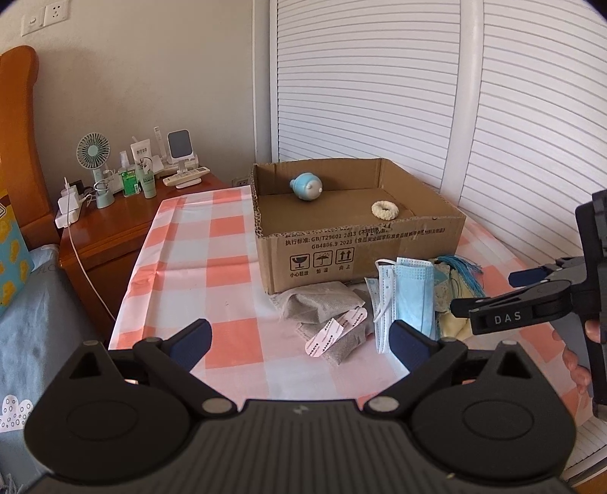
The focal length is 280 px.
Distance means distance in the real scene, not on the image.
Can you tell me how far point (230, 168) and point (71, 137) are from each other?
2.091 feet

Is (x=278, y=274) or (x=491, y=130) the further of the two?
(x=491, y=130)

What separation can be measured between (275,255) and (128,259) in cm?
46.1

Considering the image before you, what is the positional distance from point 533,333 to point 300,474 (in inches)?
13.72

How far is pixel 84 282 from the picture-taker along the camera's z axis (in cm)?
50.5

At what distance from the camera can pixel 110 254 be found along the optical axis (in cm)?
52.7

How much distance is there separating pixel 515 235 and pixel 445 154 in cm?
23.8

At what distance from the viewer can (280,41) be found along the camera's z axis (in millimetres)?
808

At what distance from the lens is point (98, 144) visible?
57.6 cm

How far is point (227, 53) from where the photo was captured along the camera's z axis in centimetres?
80.6

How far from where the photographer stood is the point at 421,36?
0.45 meters

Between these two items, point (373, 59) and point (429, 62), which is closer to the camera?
point (429, 62)

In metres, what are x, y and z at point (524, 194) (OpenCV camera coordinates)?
(0.427, -0.116, 0.402)

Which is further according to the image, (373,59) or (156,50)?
(156,50)

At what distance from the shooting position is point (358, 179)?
1.709 ft

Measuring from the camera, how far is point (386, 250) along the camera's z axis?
12.18 inches

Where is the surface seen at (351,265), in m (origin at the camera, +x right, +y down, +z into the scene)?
(0.058, 0.010, 0.311)

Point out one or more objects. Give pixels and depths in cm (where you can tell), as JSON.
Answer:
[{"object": "wooden nightstand", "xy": [110, 228], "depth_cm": 55.3}, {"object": "open cardboard box", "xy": [357, 251], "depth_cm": 30.1}, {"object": "blue round toy", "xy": [306, 186], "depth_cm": 45.0}, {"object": "small fan", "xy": [93, 152], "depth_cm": 57.4}, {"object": "cream ring", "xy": [384, 209]}, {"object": "grey pouch", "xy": [323, 304], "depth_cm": 26.7}]
